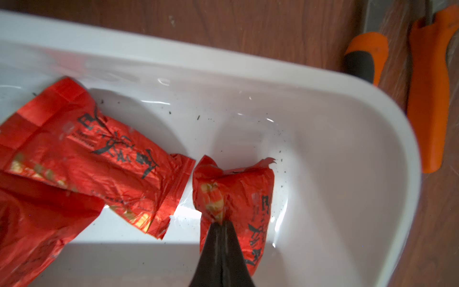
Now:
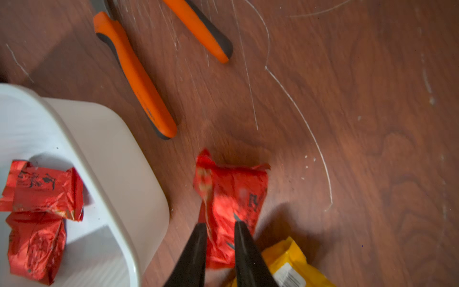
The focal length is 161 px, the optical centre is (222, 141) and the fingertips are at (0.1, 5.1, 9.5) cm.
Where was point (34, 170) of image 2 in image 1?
[126, 132]
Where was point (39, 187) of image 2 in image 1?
[118, 163]
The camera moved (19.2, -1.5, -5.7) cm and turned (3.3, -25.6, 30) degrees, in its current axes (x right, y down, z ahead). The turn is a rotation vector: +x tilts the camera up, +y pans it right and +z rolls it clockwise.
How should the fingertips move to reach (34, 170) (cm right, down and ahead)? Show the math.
Same point in image 1: (126, 132)
Lens distortion: small
With the camera's turn undone = (126, 132) rotated by (-3.3, 25.6, -30) degrees = (214, 167)
Disparity in x = 214 - 34 = 180 px
Pixels from centre = 214 - 222 = -8 px
Depth = (focal length * move right - pixels from centre * move ahead) / disparity = (161 * 19.2 - (-8) * (-5.7)) / 180 = (3091.2 - 45.6) / 180 = 3045.6 / 180 = 16.9 cm
Right of the camera: about -19.8 cm
Down from the camera: about 2.9 cm
From the fingertips = (right, down, depth) - fingertips = (-19.8, 2.9, 16.9) - (0.1, 5.1, 9.5) = (-19.9, -2.2, 7.4) cm
If I closed now, would that point be between the fingertips? no
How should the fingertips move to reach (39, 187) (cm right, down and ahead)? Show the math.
Same point in image 1: (118, 163)
Lens distortion: small
With the camera's turn undone = (118, 163) rotated by (-3.3, 25.6, -30) degrees = (221, 195)
Disparity in x = 221 - 39 = 182 px
Pixels from centre = 221 - 222 = -1 px
Depth = (focal length * move right - pixels from centre * move ahead) / disparity = (161 * 19.2 - (-1) * (-5.7)) / 182 = (3091.2 - 5.7) / 182 = 3085.5 / 182 = 17.0 cm
Right of the camera: about -19.4 cm
Down from the camera: about 4.6 cm
From the fingertips = (right, down, depth) - fingertips = (-19.4, 4.6, 17.0) - (0.1, 5.1, 9.5) = (-19.5, -0.5, 7.5) cm
If I closed now, would that point be between the fingertips? no
